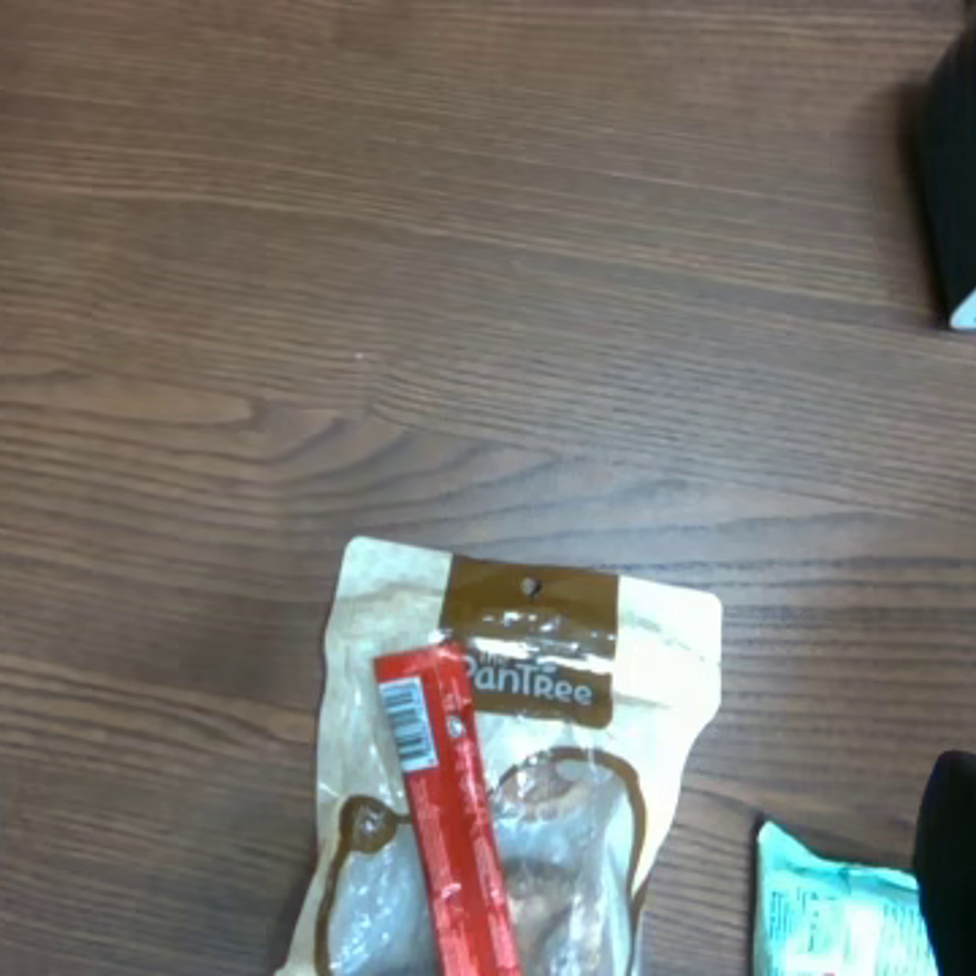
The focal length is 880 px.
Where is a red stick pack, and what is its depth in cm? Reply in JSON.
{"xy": [424, 676], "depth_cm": 32.6}
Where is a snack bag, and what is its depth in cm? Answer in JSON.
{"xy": [592, 646], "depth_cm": 34.1}
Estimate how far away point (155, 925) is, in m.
0.339
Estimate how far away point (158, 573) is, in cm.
36.2
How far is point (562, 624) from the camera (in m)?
0.344
